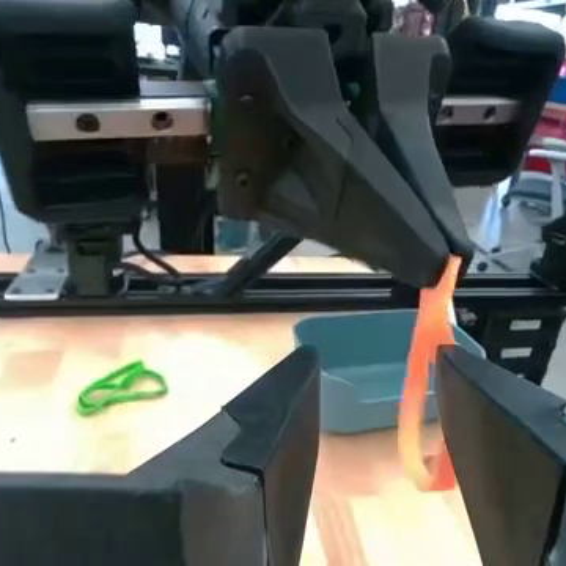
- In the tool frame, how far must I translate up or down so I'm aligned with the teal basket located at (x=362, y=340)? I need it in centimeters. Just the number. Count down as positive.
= 15.6
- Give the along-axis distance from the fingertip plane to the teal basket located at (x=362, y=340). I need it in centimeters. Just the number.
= 34.1
